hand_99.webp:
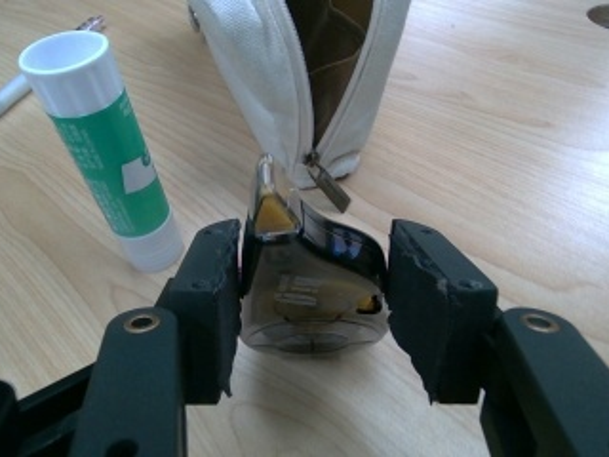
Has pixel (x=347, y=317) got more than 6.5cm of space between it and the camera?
Yes.
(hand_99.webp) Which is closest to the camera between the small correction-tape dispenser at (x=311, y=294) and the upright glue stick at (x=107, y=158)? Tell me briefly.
That's the small correction-tape dispenser.
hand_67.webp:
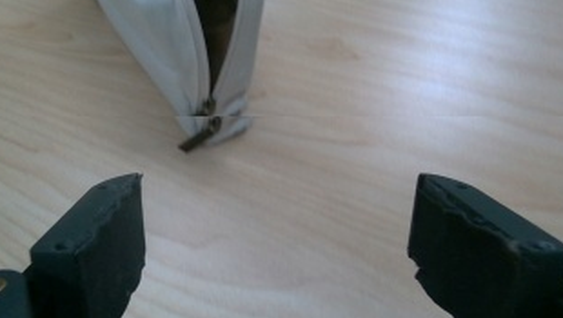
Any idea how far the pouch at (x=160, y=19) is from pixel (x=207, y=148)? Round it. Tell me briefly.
Close to 8cm.
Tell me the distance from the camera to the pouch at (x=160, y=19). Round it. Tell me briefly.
Estimated at 18cm.
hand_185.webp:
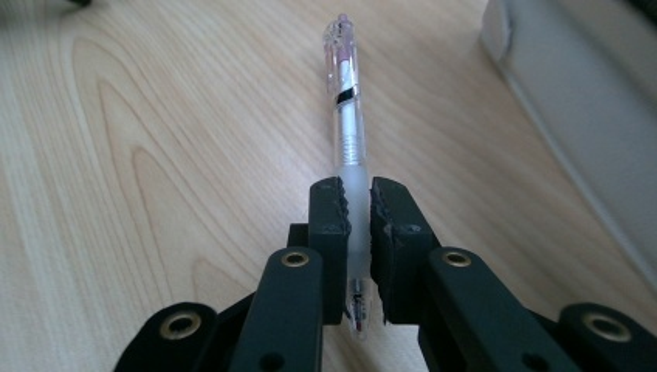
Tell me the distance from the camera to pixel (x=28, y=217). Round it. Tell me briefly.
Roughly 12cm.
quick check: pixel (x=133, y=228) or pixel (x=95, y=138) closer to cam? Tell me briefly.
Pixel (x=133, y=228) is the nearer one.
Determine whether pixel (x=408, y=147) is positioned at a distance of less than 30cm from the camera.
Yes.
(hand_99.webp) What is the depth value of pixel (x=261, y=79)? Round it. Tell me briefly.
The depth is 16cm.
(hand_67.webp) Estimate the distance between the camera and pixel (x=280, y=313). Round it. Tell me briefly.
The depth is 18cm.
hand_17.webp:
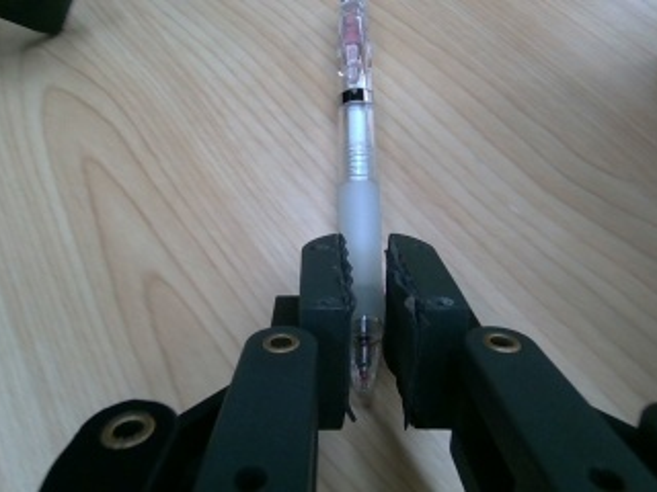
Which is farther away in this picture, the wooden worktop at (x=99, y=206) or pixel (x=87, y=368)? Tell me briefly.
Farther: the wooden worktop at (x=99, y=206)
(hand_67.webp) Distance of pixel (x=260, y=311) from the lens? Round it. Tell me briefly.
Looks like 18cm.
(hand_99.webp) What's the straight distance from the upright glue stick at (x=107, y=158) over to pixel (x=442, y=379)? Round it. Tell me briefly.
Estimated: 12cm.
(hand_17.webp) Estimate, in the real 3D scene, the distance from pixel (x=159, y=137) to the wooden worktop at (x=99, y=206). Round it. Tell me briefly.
About 3cm.
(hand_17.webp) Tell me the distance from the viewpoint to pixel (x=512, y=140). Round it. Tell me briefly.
Approximately 14cm.
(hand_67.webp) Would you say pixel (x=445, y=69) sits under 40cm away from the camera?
Yes.
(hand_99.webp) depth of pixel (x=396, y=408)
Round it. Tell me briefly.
Close to 14cm.
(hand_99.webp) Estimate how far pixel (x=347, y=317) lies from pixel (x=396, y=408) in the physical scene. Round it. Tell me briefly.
Straight line: 6cm.
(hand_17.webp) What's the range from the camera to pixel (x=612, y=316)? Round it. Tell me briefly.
11cm from the camera.
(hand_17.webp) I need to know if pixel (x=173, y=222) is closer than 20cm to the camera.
Yes.
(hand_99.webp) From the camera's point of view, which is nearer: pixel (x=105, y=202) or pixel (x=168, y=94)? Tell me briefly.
Going with pixel (x=105, y=202).
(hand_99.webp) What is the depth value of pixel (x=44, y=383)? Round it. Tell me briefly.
I'd estimate 15cm.
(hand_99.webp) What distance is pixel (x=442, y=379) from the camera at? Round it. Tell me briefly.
Close to 8cm.
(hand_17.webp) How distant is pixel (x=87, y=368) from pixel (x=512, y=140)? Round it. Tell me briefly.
Just about 14cm.
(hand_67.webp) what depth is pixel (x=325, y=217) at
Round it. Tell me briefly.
21cm or so.
